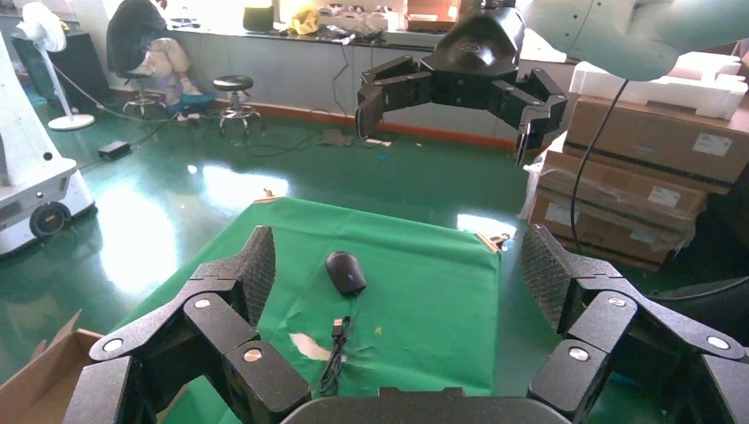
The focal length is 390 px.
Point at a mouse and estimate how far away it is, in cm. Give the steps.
Position in the image: (342, 264)
Endpoints: (337, 252), (354, 295)
Size in pixels = sqrt((354 - 337)^2 + (295 - 252)^2) = 46 px
Physical size ≈ 8.5 cm
Depth = focal length * physical size / size in pixels = 390 * 8.5 / 46 = 72.1 cm
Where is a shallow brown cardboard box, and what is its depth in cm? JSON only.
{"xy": [677, 146], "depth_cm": 102.7}
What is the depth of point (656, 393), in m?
0.098
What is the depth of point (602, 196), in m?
1.178
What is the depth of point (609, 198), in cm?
117.0
